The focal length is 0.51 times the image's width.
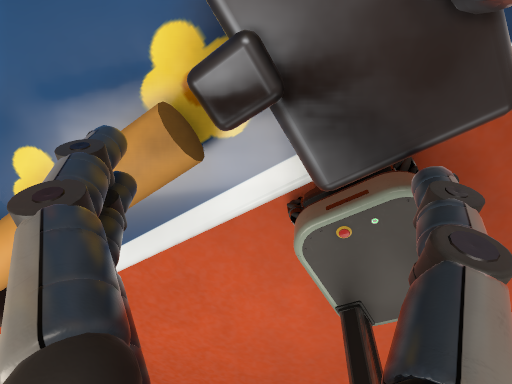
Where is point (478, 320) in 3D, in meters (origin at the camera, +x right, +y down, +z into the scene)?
(0.046, 0.026, 0.055)

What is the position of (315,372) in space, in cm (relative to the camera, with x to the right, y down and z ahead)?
(38.4, 116.4, 173.2)

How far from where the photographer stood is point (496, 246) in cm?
7.5

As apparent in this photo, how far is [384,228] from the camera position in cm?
82.5

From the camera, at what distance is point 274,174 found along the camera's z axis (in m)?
0.201

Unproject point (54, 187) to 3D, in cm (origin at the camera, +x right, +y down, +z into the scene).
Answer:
(-5.5, -0.1, 7.3)

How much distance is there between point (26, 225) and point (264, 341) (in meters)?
1.831

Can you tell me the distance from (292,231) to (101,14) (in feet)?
3.639

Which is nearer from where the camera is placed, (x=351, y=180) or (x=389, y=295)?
(x=351, y=180)

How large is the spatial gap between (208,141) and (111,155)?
0.094 m

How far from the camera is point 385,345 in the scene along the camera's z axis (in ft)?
4.915

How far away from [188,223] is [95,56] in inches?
5.49

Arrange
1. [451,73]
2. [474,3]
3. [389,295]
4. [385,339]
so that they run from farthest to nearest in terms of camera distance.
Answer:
[385,339] > [389,295] > [451,73] > [474,3]

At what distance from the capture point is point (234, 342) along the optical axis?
1.700 metres

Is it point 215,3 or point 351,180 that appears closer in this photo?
point 215,3

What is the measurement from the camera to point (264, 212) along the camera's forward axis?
46.31 inches

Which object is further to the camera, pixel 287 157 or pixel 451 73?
pixel 287 157

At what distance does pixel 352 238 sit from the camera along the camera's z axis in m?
0.861

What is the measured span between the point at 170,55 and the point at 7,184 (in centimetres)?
20.5

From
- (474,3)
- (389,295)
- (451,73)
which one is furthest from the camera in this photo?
(389,295)

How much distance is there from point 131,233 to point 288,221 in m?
0.968

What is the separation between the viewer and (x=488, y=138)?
0.896m

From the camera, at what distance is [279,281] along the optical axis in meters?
1.373
